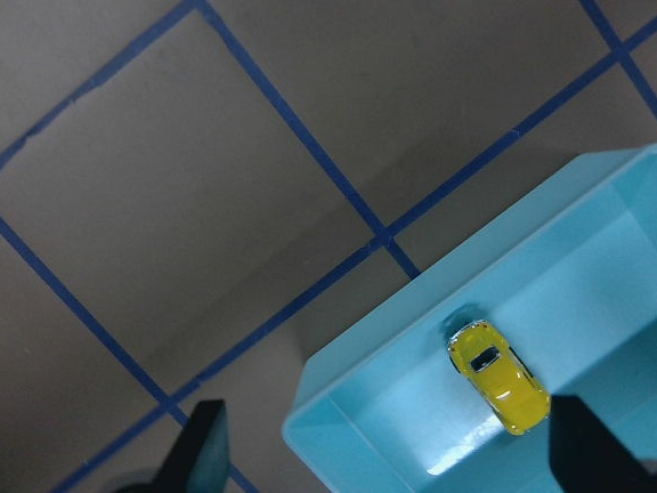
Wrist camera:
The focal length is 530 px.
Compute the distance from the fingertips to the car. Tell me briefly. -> About 28.8 cm from the car.
